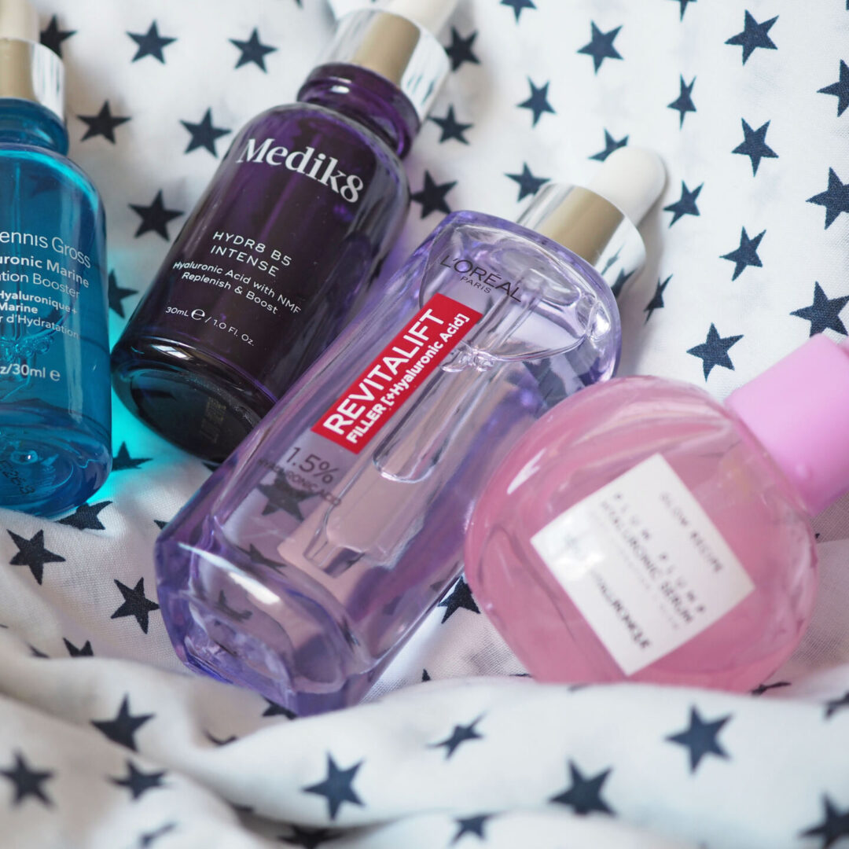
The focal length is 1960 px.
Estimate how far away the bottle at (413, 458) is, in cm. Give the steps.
Endpoints: (636, 147), (213, 677)
True size ≈ 10.8 cm
Size in the image = √((636 - 213)² + (677 - 147)²) = 678 px
Depth = focal length × true size / size in the image = 1960 × 10.8 / 678 = 31.2 cm
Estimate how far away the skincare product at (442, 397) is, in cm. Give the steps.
Endpoints: (644, 149), (219, 680)
True size ≈ 10.9 cm
Size in the image = √((644 - 219)² + (680 - 149)²) = 680 px
Depth = focal length × true size / size in the image = 1960 × 10.9 / 680 = 31.4 cm
